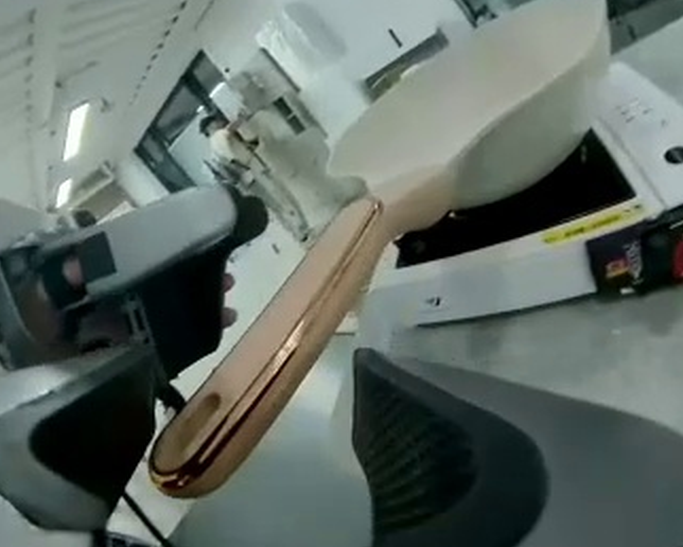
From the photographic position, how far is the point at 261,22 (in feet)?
7.692

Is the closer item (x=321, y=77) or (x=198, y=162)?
(x=321, y=77)

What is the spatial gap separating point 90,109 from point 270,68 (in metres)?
1.751

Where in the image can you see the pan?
(482,100)

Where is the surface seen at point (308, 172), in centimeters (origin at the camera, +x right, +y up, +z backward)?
(-30.0, 98.6, -306.0)

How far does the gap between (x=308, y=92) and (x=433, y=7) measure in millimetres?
1215

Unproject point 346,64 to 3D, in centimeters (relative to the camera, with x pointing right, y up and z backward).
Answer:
(12.5, 173.2, -237.8)

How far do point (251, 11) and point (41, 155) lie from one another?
2.768 metres

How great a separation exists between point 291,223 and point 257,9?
2.106 m

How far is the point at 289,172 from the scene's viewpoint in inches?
118.75

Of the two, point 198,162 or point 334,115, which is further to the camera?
point 198,162

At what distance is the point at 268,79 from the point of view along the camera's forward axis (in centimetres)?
244.1

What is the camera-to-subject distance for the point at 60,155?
247.8cm

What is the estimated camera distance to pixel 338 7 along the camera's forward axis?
2.106 meters

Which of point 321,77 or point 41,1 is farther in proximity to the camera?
point 321,77

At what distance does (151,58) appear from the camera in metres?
2.833

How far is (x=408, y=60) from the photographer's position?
220.9cm

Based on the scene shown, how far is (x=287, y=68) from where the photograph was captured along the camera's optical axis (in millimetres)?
2325
